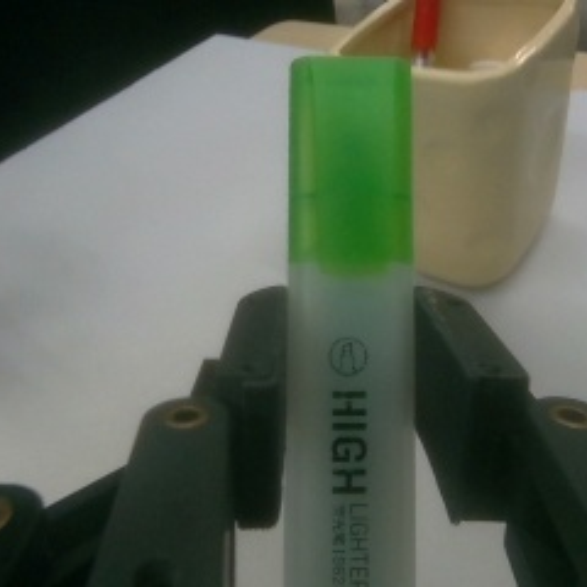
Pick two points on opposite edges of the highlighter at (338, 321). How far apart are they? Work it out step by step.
True size ≈ 1.9 cm
Endpoints: (289, 321), (412, 321)
Apparent size = 412 − 289 = 123 px
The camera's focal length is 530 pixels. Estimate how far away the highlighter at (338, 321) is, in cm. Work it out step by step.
Distance = focal length × true size / apparent size = 530 × 1.9 / 123 = 8.2 cm
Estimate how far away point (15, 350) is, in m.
0.30
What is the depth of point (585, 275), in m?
0.25
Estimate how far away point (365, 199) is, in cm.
8.2
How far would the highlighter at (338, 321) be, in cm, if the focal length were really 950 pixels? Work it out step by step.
Distance = focal length × true size / apparent size = 950 × 1.9 / 123 = 14.7 cm
